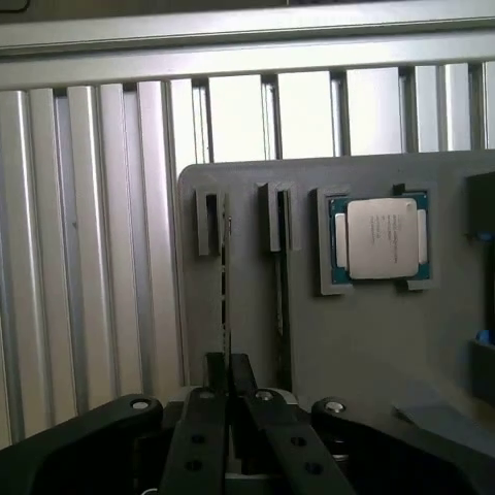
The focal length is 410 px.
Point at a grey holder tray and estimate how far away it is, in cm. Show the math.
Position in the image: (367, 342)
Edges: (183, 286), (484, 276)
Apparent size = √((484 − 183)² + (286 − 276)²) = 301 px
True size ≈ 17.0 cm
Distance from the camera = focal length × true size / apparent size = 410 × 17.0 / 301 = 23.2 cm
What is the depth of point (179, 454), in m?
0.080
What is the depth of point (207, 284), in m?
0.229
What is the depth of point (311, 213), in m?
0.225
